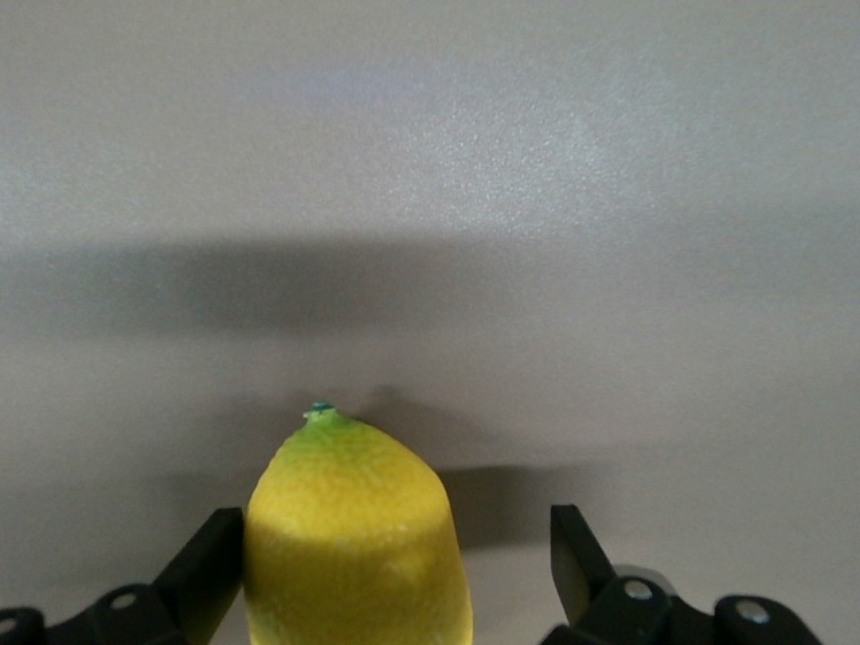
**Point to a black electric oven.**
This photo doesn't show any black electric oven.

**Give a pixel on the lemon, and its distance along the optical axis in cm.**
(356,539), 12.2 centimeters

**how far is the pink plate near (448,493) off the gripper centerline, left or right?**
I don't see the pink plate anywhere in the frame.

